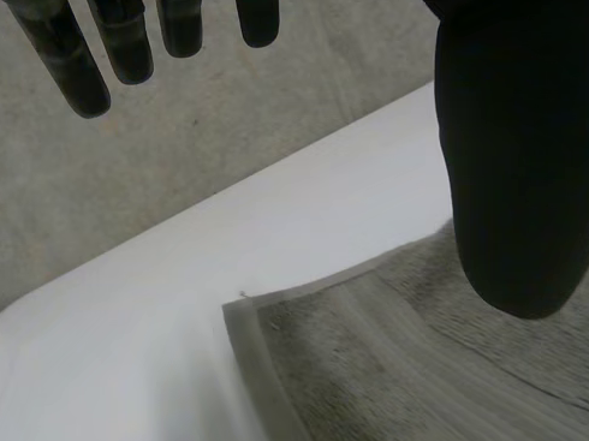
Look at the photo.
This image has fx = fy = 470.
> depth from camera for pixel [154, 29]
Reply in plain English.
It's roughly 57.5 centimetres from the lens.
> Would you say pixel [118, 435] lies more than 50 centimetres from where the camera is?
No.
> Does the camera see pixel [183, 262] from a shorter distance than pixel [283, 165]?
Yes.
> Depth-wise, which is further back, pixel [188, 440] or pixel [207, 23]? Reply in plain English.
It would be pixel [207, 23].
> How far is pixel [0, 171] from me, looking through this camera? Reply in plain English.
About 55.9 centimetres.
